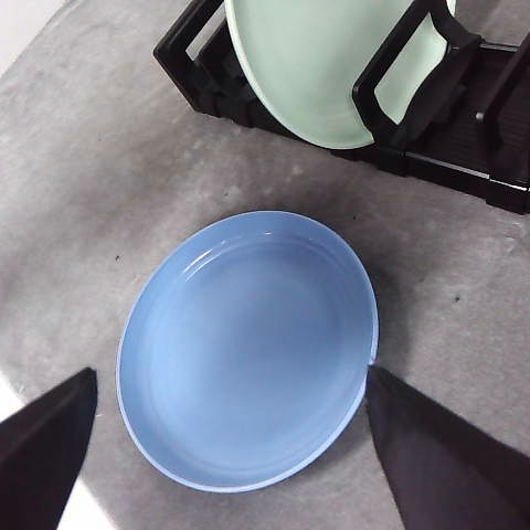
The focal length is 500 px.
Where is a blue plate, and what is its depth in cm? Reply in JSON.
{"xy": [248, 348], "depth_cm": 35.7}
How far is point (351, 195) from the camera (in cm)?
38.2
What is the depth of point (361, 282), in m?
0.322
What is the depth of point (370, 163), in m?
0.387
